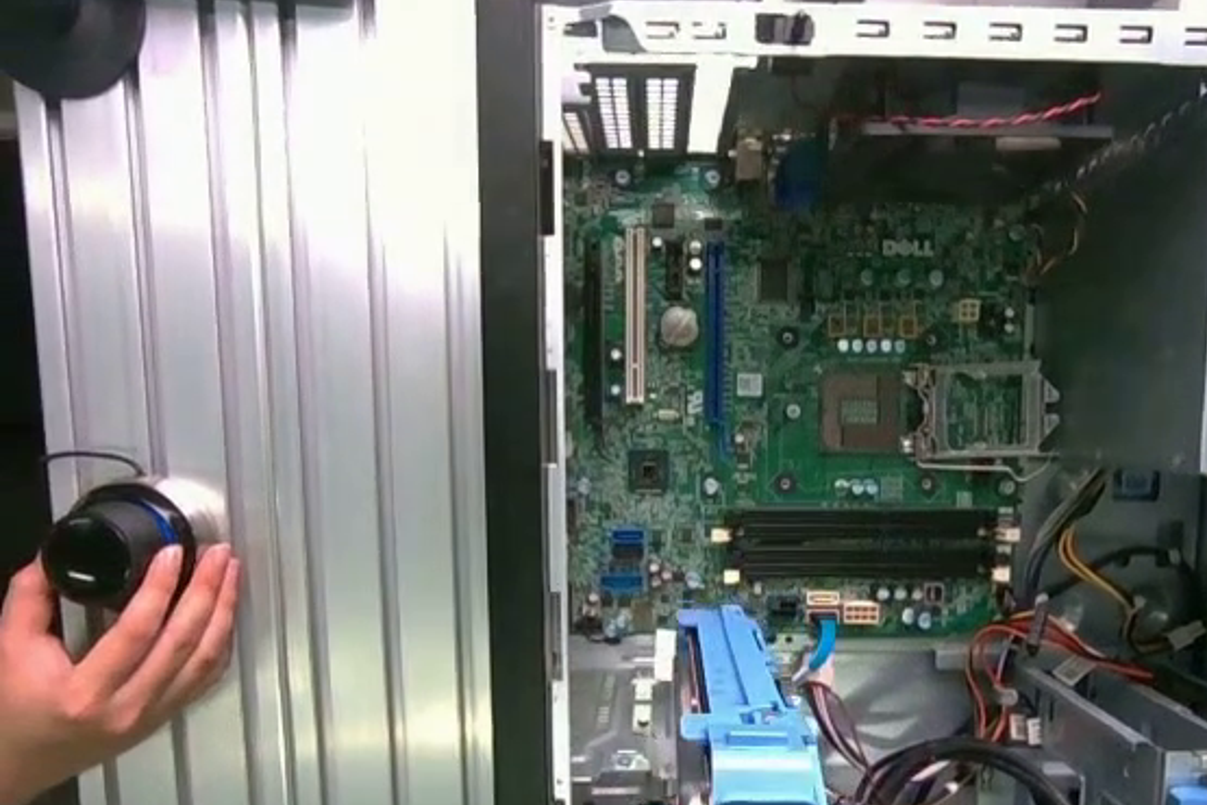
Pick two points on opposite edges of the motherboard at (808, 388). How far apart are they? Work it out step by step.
Real size: about 20.7 cm
Opposite edges: (808, 209), (810, 613)
Size in pixels = sqrt((810 - 808)^2 + (613 - 209)^2) = 404 px
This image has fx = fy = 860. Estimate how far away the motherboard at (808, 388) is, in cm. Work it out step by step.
Depth = focal length * real size / size in pixels = 860 * 20.7 / 404 = 44.1 cm
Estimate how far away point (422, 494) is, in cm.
46.0
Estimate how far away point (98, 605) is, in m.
0.414
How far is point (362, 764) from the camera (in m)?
0.475
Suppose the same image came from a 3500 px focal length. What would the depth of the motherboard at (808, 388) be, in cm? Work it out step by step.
Depth = focal length * real size / size in pixels = 3500 * 20.7 / 404 = 179.3 cm
